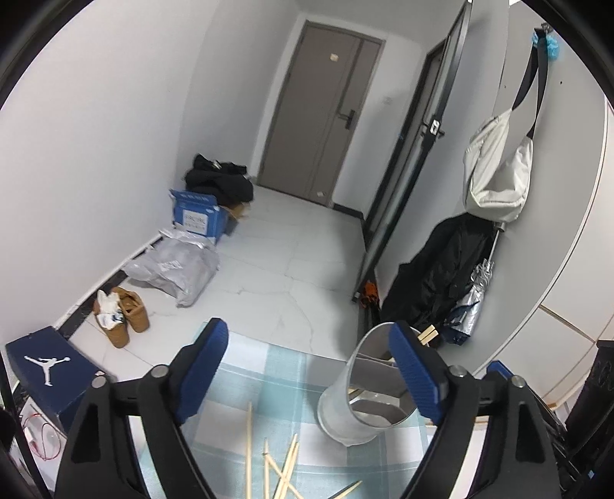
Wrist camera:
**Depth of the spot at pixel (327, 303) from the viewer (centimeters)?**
The depth of the spot at pixel (327, 303) is 122.1 cm.

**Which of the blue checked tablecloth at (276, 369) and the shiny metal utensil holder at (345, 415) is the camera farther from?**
In terms of distance to the camera, between the blue checked tablecloth at (276, 369) and the shiny metal utensil holder at (345, 415) the larger belongs to the blue checked tablecloth.

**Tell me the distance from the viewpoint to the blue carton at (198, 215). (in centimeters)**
Looking through the camera, the blue carton at (198, 215) is about 120.6 cm away.

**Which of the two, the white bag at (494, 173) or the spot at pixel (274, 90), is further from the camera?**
Of the white bag at (494, 173) and the spot at pixel (274, 90), the camera is farther from the spot at pixel (274, 90).

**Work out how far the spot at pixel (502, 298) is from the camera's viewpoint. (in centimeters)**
The depth at the spot at pixel (502, 298) is 41.2 cm.

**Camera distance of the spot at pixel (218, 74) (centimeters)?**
From where the picture was taken, the spot at pixel (218, 74) is about 100.5 cm away.

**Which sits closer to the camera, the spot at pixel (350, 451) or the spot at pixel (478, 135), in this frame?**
Of the spot at pixel (350, 451) and the spot at pixel (478, 135), the lower depth value goes to the spot at pixel (350, 451).

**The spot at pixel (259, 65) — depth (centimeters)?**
Measured from the camera, the spot at pixel (259, 65) is 142.5 cm away.

